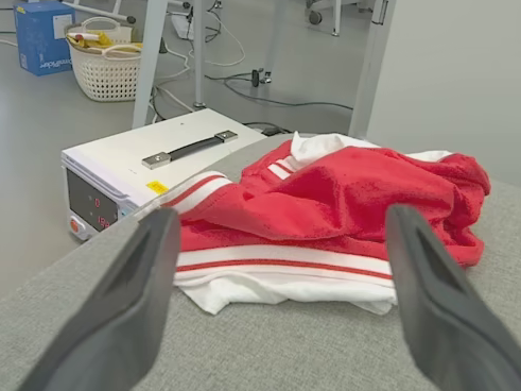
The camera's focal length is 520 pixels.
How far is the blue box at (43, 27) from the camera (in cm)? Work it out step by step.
Actual span ~ 21.8 cm
Edge pixels: (43, 1), (43, 75)
Apparent span = 75 - 1 = 74 px
Depth = focal length * actual span / apparent span = 520 * 21.8 / 74 = 153.2 cm
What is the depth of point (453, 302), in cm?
7.8
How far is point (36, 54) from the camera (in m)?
1.56
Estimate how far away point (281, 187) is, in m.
0.34
